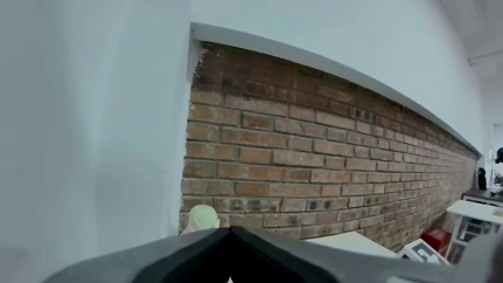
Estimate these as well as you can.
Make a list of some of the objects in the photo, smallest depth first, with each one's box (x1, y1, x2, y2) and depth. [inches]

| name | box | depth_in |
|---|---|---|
| pale green object | [183, 205, 219, 233] | 15.8 |
| white table | [307, 232, 397, 257] | 24.2 |

